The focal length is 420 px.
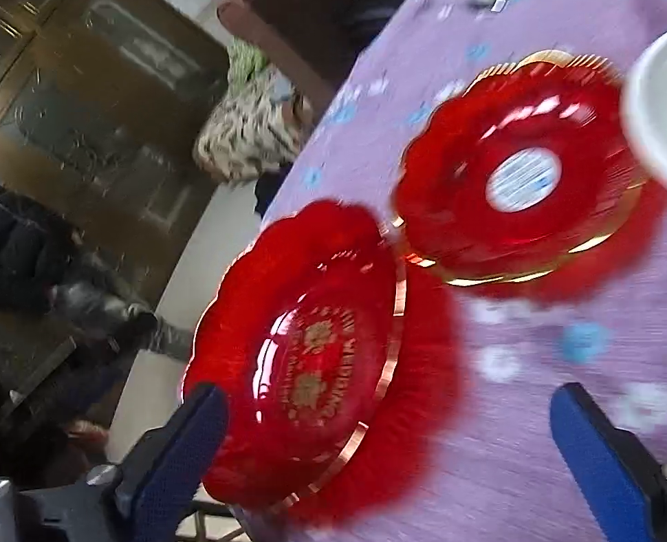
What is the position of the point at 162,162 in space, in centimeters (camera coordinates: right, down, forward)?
(-128.3, -78.7, 289.1)

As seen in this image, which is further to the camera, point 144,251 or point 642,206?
point 144,251

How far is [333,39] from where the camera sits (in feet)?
4.239

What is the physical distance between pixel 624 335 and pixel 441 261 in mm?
99

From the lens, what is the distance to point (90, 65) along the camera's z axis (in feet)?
7.917

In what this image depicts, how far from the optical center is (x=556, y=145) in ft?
0.676

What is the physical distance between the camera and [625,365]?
0.466ft

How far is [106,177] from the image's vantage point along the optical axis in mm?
2629

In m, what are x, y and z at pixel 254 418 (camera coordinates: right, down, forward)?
(-0.056, 0.101, 0.276)

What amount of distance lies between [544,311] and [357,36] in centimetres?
136.4

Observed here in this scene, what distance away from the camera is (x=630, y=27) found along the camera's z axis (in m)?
0.204

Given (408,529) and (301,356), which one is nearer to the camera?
(408,529)

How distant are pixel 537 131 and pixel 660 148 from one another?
0.322 feet

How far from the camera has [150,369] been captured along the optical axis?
2.550m

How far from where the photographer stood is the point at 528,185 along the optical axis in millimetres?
213

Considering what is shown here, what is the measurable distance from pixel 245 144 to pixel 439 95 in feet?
6.162

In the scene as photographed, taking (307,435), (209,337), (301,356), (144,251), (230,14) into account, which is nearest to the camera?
(307,435)

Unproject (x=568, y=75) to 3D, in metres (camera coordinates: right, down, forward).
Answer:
(0.135, -0.116, 0.201)

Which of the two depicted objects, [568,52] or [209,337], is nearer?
[568,52]

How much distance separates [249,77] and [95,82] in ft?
4.070

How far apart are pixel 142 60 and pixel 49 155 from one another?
3.214ft

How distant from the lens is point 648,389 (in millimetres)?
130

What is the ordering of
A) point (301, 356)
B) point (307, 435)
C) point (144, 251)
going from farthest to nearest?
point (144, 251), point (301, 356), point (307, 435)
